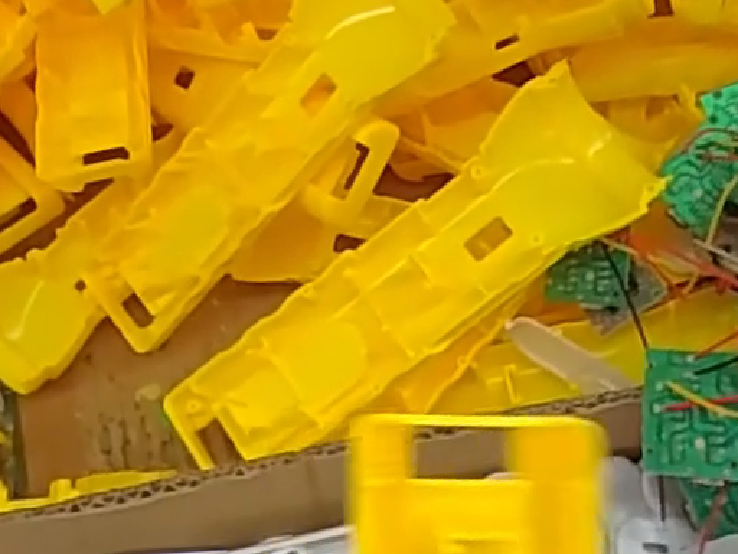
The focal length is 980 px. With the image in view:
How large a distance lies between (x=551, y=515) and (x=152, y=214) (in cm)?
22.9

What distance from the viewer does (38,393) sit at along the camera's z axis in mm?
382

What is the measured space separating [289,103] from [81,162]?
3.39 inches

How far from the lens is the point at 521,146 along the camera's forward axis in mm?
305

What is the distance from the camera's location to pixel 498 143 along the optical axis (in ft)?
1.00

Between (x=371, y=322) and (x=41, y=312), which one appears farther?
(x=41, y=312)

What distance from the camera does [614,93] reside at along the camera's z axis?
1.295 feet

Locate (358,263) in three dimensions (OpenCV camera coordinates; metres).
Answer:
(-0.003, -0.004, 0.312)

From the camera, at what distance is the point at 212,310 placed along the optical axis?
1.294ft

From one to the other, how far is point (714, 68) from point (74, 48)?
248 mm

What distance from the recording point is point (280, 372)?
1.022 feet

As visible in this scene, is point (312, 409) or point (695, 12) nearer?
point (312, 409)

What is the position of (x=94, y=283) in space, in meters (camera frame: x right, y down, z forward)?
(-0.106, 0.003, 0.378)

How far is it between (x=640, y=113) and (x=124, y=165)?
0.21 meters

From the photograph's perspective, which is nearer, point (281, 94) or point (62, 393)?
point (281, 94)

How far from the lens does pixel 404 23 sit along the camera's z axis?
1.099 ft

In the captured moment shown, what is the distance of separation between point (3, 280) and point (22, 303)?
1.2 cm

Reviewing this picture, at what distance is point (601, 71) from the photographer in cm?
39.4

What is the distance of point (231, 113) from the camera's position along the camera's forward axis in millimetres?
349

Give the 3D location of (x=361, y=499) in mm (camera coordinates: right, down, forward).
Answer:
(-1, 38, 169)

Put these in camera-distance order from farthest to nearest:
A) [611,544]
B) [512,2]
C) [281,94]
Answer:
[512,2], [281,94], [611,544]

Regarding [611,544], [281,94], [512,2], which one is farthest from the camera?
[512,2]

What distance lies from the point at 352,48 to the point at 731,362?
16.1 centimetres
